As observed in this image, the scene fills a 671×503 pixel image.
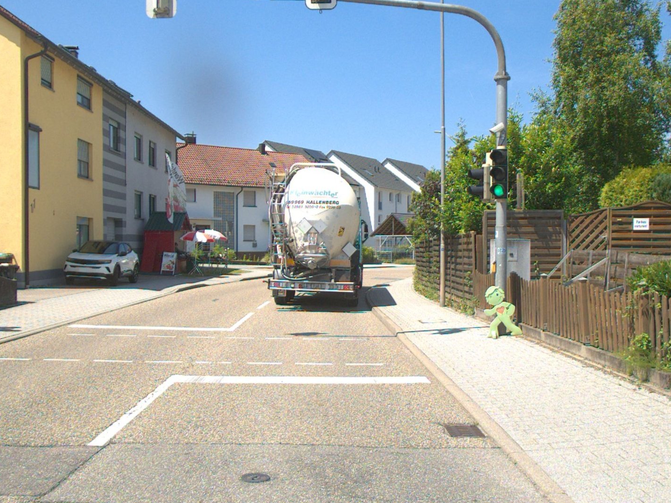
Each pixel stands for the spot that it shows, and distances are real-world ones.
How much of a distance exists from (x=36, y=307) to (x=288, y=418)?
13.2m

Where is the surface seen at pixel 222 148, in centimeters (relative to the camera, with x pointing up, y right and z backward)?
(864, -994, -6718)

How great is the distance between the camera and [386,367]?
34.1ft

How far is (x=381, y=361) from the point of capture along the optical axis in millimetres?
11145

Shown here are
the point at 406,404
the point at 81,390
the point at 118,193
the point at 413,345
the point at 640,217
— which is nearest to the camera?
the point at 406,404

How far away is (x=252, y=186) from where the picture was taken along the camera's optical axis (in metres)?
63.4

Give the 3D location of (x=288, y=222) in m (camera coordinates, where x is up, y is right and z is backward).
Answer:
(0.74, -1.24, -20.21)

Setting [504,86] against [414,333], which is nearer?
[504,86]

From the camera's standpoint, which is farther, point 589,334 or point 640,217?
point 640,217

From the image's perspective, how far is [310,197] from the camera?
20.1m

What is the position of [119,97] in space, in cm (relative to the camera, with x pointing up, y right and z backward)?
(638, -942, -3325)

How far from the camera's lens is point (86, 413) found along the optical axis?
732 centimetres

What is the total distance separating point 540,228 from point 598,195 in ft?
26.7

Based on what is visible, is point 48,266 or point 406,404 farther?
point 48,266

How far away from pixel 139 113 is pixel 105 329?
25.5 meters

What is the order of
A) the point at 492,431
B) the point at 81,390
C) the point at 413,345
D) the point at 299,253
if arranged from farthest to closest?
the point at 299,253, the point at 413,345, the point at 81,390, the point at 492,431

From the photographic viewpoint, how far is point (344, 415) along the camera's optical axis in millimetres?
7342

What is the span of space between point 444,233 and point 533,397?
12.4 metres

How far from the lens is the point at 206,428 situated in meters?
6.84

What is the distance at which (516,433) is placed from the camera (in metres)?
6.55

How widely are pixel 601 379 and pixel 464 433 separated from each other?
251 cm

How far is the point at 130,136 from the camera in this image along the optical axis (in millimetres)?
36863

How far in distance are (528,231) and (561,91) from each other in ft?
27.8
